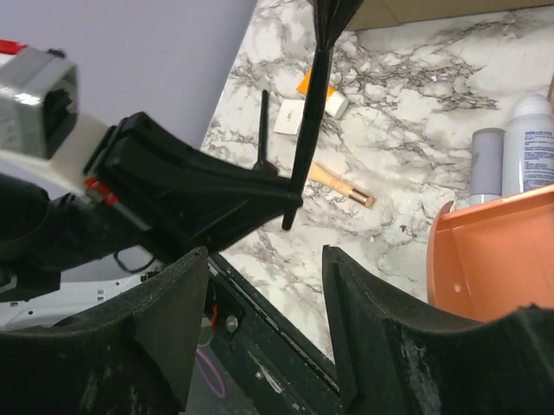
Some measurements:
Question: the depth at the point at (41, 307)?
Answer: 459 mm

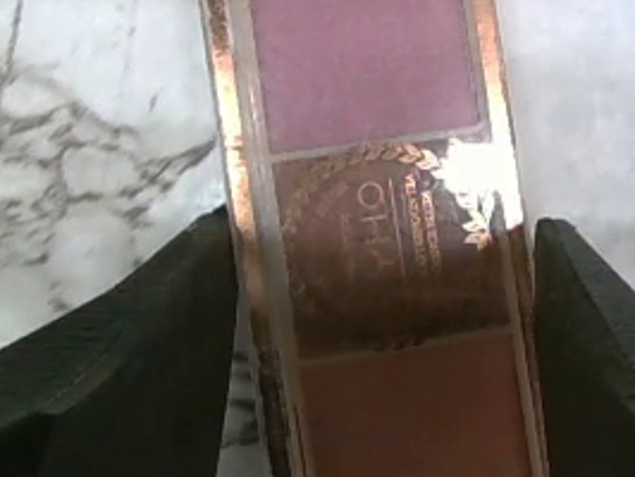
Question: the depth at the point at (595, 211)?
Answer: 158 mm

